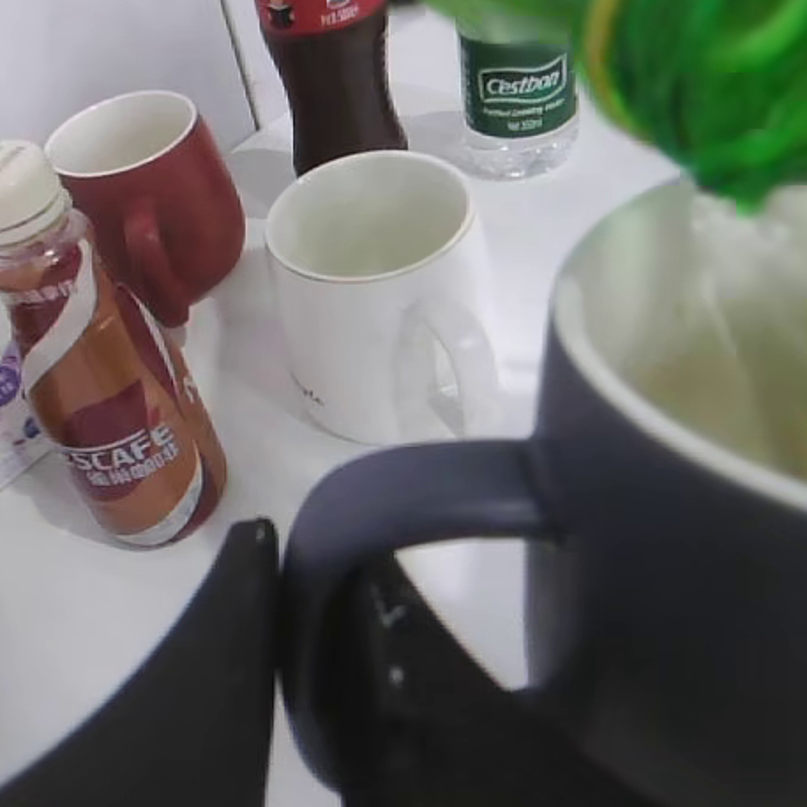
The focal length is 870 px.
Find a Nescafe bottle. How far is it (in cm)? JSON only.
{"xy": [101, 385], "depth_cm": 28.6}
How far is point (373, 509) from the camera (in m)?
0.096
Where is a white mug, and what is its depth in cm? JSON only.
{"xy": [380, 295], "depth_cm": 30.3}
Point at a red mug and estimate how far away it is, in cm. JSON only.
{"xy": [150, 191], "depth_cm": 40.6}
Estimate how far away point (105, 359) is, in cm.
28.4
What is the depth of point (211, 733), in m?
0.070
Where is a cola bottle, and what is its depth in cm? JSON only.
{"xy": [331, 46], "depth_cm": 39.2}
